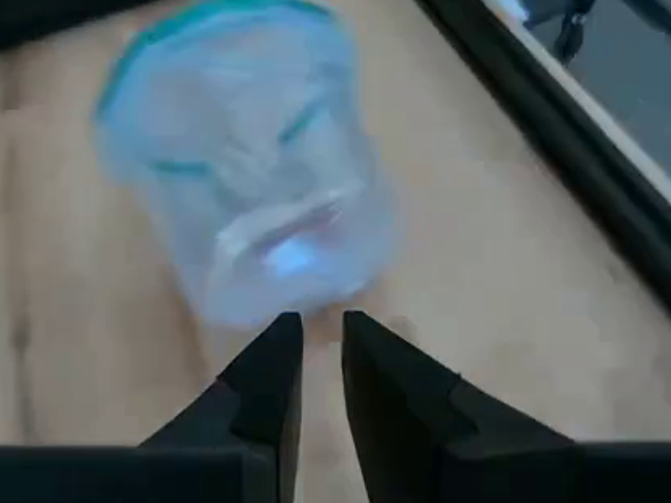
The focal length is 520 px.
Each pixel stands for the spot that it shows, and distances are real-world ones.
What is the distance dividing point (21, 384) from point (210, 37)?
16.2cm

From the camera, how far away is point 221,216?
0.163m

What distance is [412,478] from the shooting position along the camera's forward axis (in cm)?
7.0

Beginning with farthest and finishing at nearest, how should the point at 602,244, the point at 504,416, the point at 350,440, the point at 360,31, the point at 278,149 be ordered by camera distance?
the point at 360,31, the point at 602,244, the point at 350,440, the point at 278,149, the point at 504,416

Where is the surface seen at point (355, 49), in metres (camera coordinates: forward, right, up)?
(0.295, 0.011, 0.113)

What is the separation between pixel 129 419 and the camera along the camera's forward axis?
0.658 feet

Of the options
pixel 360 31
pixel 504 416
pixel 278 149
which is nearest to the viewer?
pixel 504 416

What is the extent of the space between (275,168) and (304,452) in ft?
0.343

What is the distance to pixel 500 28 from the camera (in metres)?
0.279

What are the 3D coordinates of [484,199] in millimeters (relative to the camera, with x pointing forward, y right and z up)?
(243, 66, 24)

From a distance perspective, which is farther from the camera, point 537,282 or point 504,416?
point 537,282

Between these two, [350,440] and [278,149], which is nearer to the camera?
[278,149]

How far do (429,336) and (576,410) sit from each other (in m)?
0.056

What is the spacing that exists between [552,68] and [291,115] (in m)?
0.155

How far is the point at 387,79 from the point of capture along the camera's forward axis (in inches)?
11.11

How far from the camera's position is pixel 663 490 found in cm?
3.8

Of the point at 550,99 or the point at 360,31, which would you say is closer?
the point at 550,99

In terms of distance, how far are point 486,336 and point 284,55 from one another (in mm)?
130

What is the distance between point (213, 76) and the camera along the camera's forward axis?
17.3cm

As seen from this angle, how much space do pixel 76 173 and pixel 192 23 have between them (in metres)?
0.128

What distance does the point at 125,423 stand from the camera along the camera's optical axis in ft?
0.655

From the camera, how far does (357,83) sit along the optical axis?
28.2 cm

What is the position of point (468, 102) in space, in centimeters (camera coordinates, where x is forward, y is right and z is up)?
(27.1, 6.6, 7.5)
